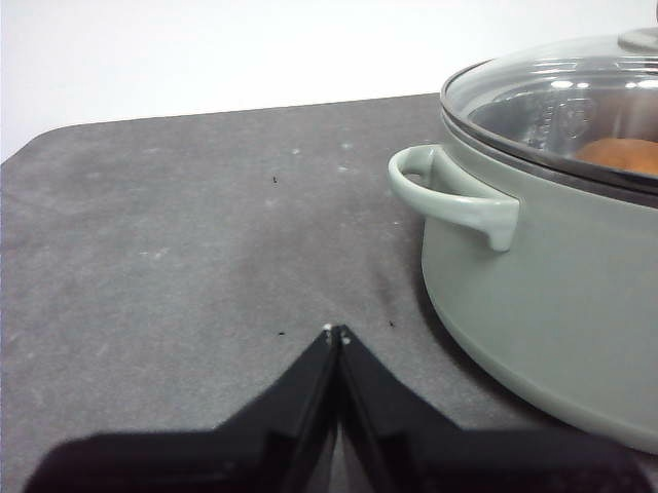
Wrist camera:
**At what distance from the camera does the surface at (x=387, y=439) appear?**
6.8 centimeters

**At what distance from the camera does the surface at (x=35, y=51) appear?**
66.2 centimeters

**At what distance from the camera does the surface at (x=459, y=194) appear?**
21.9 centimeters

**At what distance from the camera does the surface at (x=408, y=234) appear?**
40.4 centimeters

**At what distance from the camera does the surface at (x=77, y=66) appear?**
68.1 centimeters

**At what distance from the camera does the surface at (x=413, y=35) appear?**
73.0 centimeters

